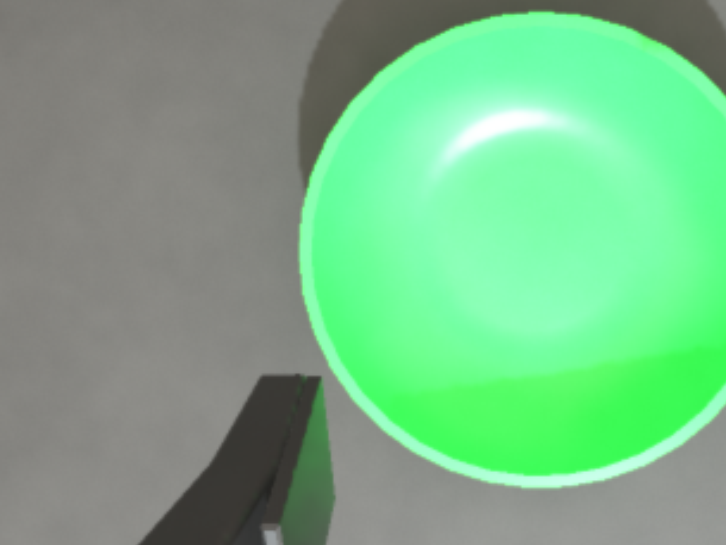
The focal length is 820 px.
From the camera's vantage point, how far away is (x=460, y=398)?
22.4 cm

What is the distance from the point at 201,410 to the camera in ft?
0.846

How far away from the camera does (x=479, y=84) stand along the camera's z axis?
20.8 centimetres

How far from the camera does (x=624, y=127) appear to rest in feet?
0.677

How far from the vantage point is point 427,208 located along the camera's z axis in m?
0.226

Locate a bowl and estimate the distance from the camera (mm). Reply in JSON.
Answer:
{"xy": [541, 251], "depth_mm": 222}

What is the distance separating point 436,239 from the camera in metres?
0.228

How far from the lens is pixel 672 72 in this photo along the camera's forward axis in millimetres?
184

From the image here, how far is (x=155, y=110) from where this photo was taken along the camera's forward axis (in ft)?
0.798
